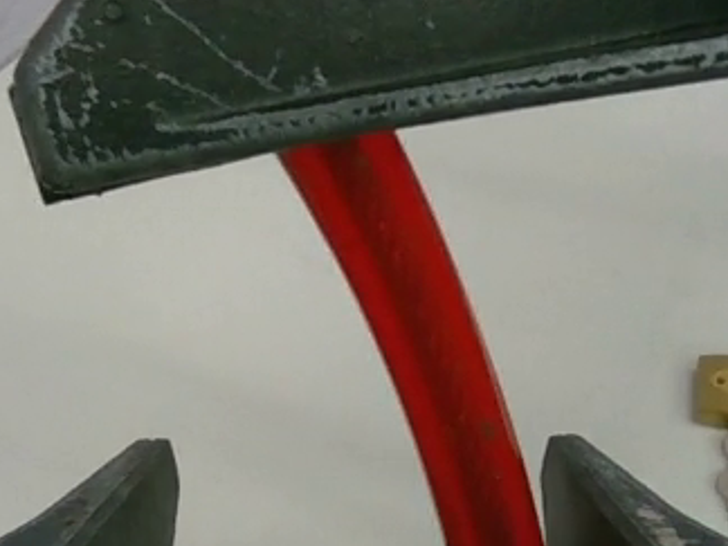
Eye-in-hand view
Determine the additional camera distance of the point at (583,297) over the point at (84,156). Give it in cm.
36.7 cm

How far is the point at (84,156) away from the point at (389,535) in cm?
31.8 cm

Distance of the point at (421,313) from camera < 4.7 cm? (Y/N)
N

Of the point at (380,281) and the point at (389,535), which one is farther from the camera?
the point at (389,535)

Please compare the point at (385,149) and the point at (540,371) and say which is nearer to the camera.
the point at (385,149)

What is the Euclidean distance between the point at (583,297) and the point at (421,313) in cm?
36.6 cm

